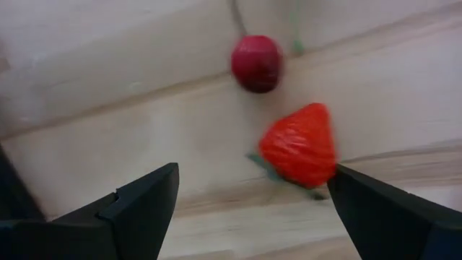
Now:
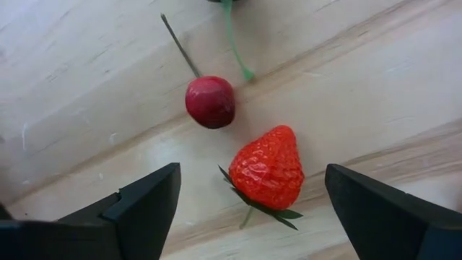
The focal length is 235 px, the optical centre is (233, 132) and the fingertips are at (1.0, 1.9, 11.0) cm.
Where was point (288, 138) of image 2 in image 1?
[325, 116]
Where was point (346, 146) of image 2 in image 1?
[373, 140]
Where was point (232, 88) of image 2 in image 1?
[282, 54]
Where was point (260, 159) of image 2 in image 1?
[299, 132]
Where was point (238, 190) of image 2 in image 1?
[269, 161]
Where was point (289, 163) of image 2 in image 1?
[325, 140]
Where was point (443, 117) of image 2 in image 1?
out of view
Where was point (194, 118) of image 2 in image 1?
[236, 78]
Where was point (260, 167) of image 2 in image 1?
[298, 140]
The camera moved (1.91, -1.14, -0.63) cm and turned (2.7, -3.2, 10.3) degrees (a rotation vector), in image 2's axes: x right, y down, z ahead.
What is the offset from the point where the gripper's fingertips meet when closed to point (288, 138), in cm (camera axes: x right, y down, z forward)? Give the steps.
Match in image 1: (325, 116)
Lens distortion: small
With the camera's turn undone = (325, 116) rotated by (-2.7, 3.2, -10.3) degrees = (337, 109)
Shift in x = 337 − 288 = 49 px
Pixels from centre = 337 − 233 = 104 px
Depth = (focal length × move right − pixels from centre × move ahead) / shift = (235 × 1.91 − 104 × (-0.63)) / 49 = (448.85 − (-65.52)) / 49 = 514.37 / 49 = 10.5 cm
Right of the camera = (x − centre x) × depth / focal length = (288 − 233) × 10.5 / 235 = 2.5 cm
Down from the camera = (y − centre y) × depth / focal length = (138 − 132) × 10.5 / 235 = 0.3 cm
Offset = (right, down, depth) − fingertips = (2.5, 0.3, 10.5) − (1.0, 1.9, 11.0) = (1.5, -1.6, -0.5) cm
Between the fingers? maybe
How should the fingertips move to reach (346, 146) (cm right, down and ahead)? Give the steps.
Match in image 1: (373, 140)
Lens distortion: small
With the camera's turn undone = (373, 140) rotated by (-2.7, 3.2, -10.3) degrees = (392, 124)
Shift in x = 392 − 346 = 46 px
Pixels from centre = 392 − 233 = 159 px
Depth = (focal length × move right − pixels from centre × move ahead) / shift = (235 × 1.91 − 159 × (-0.63)) / 46 = (448.85 − (-100.17)) / 46 = 549.02 / 46 = 11.9 cm
Right of the camera = (x − centre x) × depth / focal length = (346 − 233) × 11.9 / 235 = 5.7 cm
Down from the camera = (y − centre y) × depth / focal length = (146 − 132) × 11.9 / 235 = 0.7 cm
Offset = (right, down, depth) − fingertips = (5.7, 0.7, 11.9) − (1.0, 1.9, 11.0) = (4.7, -1.2, 0.9) cm
Between the fingers? maybe
